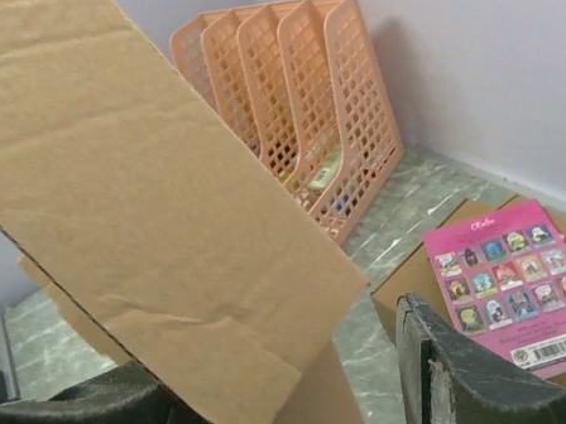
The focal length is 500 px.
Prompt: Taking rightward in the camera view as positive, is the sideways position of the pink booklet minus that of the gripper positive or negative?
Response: positive

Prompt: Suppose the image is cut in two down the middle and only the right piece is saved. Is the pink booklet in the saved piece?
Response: yes

